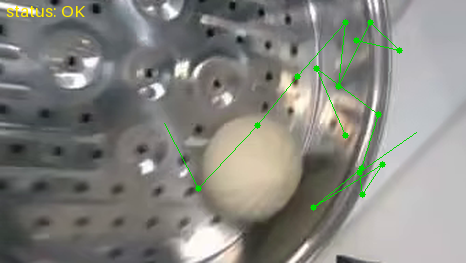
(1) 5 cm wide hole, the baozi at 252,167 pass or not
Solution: No.
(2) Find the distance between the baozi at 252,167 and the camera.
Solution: 31.6 cm.
